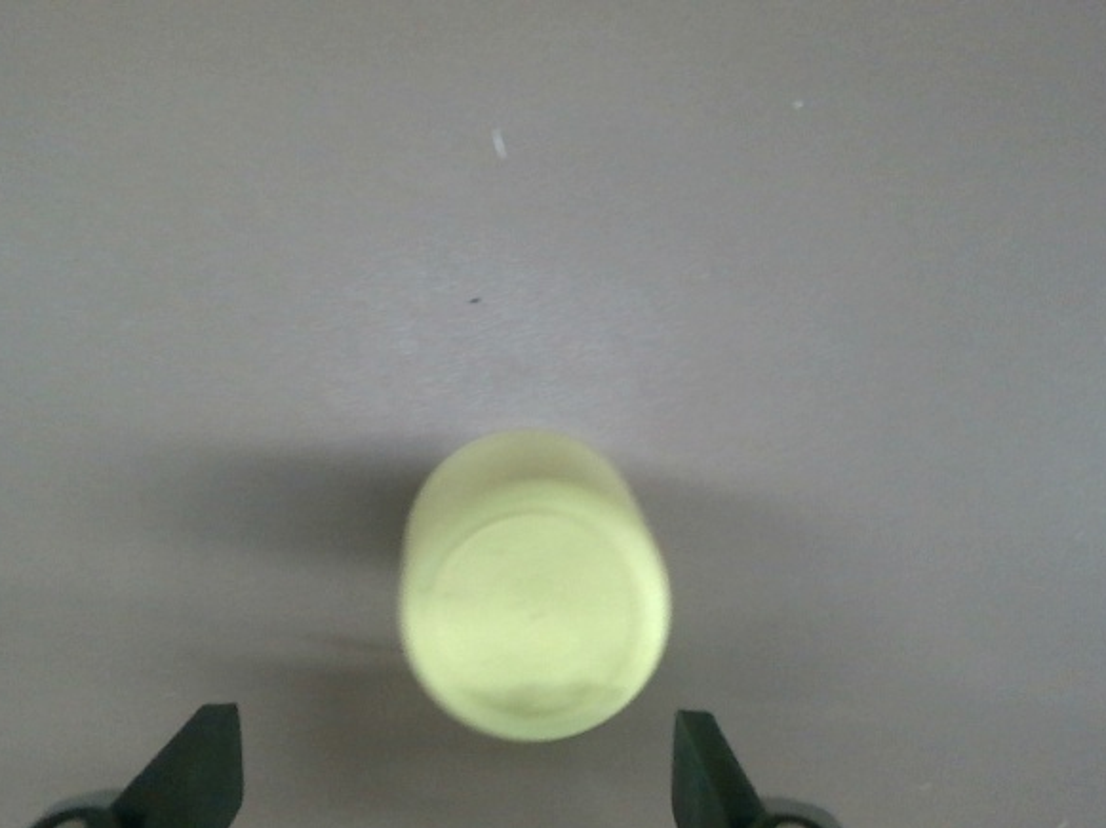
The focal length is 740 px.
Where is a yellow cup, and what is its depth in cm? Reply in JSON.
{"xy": [535, 581], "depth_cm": 15.3}
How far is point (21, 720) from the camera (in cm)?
23.7
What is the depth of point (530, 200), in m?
0.232
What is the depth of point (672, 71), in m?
0.230
